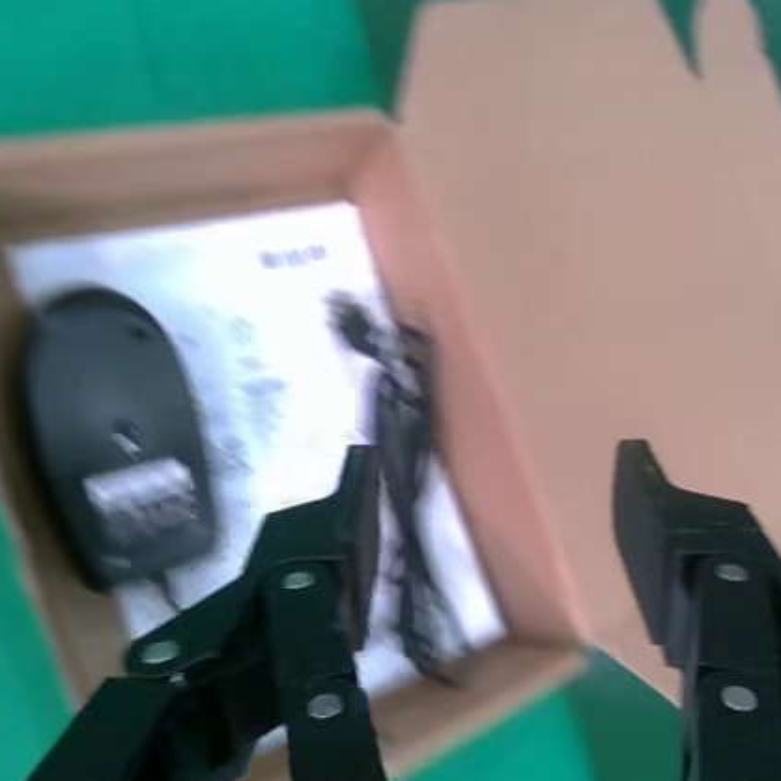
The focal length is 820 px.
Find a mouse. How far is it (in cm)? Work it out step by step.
Position in the image: (114, 451)
Endpoints: (77, 288), (154, 583)
Apparent size = √((154 - 77)² + (583 - 288)²) = 305 px
Real size ≈ 10.5 cm
Distance = focal length × real size / apparent size = 820 × 10.5 / 305 = 28.2 cm
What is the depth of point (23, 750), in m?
0.273
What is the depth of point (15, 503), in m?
0.278
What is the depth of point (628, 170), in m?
0.358
